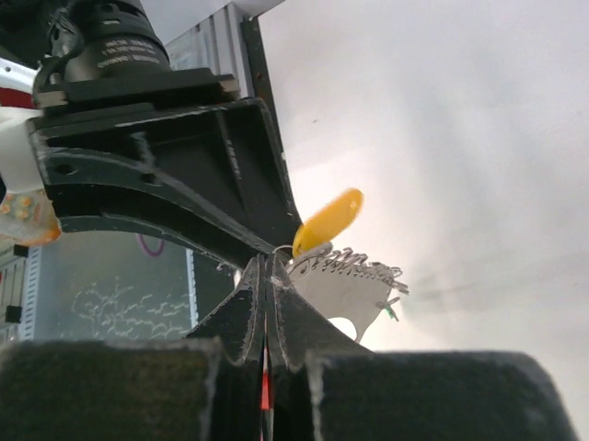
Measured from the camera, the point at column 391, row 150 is 44.5 centimetres away.
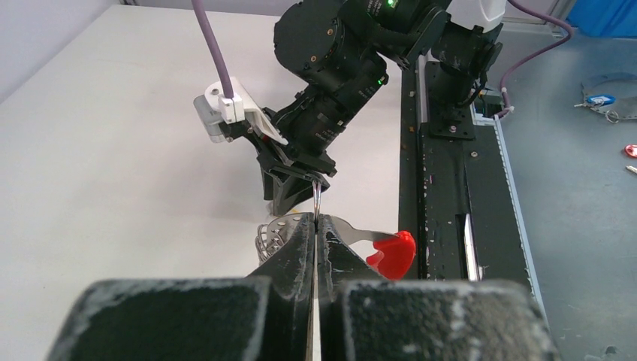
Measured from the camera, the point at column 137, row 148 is 50.6 centimetres away.
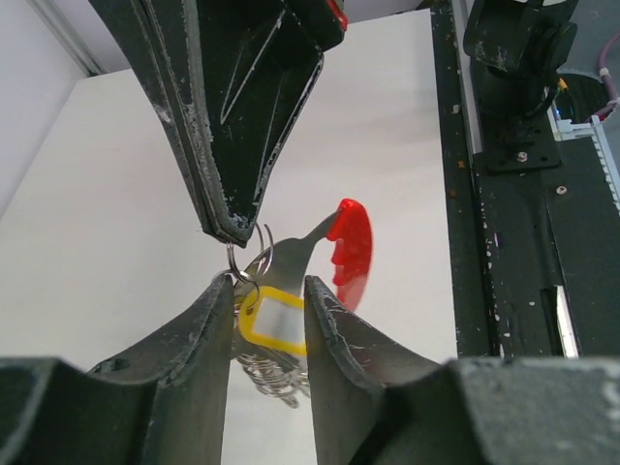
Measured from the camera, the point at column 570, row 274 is 40.1 centimetres away.
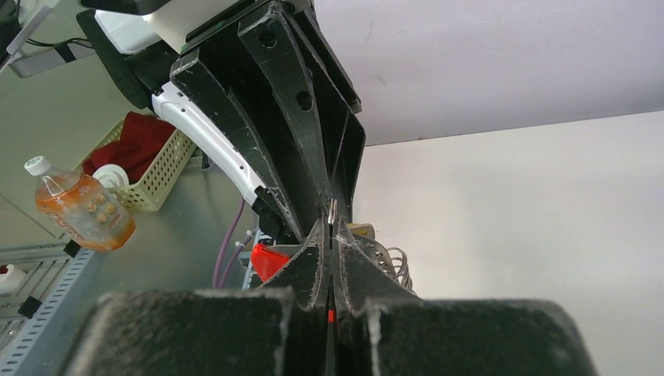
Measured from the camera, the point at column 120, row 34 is 37.2 centimetres away.
